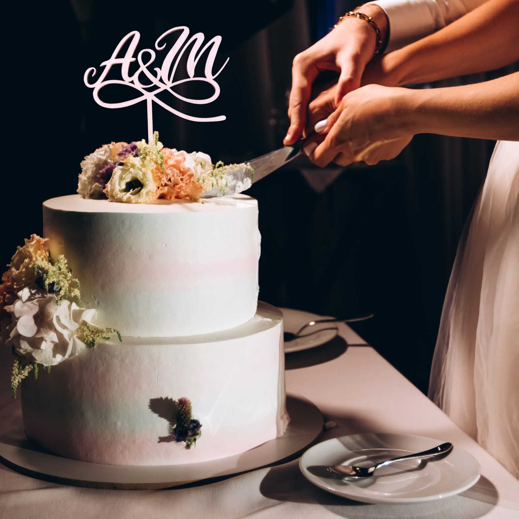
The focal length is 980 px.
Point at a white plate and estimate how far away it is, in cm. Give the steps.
Pixel: (394, 474)
Opposite edges: (300, 463), (478, 474)
Apparent size = √((478 - 300)² + (474 - 463)²) = 178 px
True size ≈ 16.5 cm
Distance from the camera = focal length × true size / apparent size = 980 × 16.5 / 178 = 90.8 cm
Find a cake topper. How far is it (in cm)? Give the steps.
Pixel: (160, 73)
Opposite edges: (84, 82), (225, 64)
Apparent size = √((225 - 84)² + (82 - 64)²) = 142 px
True size ≈ 16.2 cm
Distance from the camera = focal length × true size / apparent size = 980 × 16.2 / 142 = 111.8 cm
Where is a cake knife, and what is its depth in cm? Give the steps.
Pixel: (275, 159)
Opposite edges: (251, 179), (305, 139)
Apparent size = √((305 - 251)² + (179 - 139)²) = 67 px
True size ≈ 8.1 cm
Distance from the camera = focal length × true size / apparent size = 980 × 8.1 / 67 = 118.5 cm
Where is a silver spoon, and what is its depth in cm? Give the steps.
Pixel: (371, 470)
Opposite edges: (332, 473), (451, 448)
Apparent size = √((451 - 332)² + (473 - 448)²) = 122 px
True size ≈ 11.2 cm
Distance from the camera = focal length × true size / apparent size = 980 × 11.2 / 122 = 90.0 cm
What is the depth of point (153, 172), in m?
1.025
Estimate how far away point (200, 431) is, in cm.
99.1
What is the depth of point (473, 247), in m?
1.145
